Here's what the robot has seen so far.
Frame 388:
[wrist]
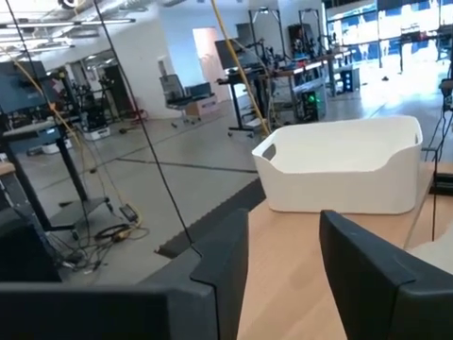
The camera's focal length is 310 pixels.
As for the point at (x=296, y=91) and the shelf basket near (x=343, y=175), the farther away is the point at (x=296, y=91).
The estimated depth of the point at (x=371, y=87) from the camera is 5.03 metres.
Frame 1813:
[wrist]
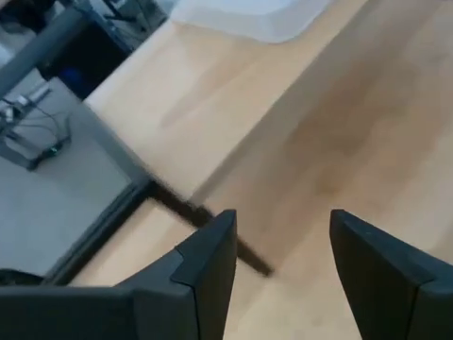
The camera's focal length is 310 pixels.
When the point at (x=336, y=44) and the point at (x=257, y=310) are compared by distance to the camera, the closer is the point at (x=336, y=44).
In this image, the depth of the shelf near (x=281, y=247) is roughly 0.29 metres.
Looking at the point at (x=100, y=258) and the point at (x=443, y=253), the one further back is the point at (x=100, y=258).
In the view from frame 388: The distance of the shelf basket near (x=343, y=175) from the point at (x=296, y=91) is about 4.34 metres.
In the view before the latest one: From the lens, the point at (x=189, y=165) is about 3.95 metres away.
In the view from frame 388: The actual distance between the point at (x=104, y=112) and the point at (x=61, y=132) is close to 3.14 metres.
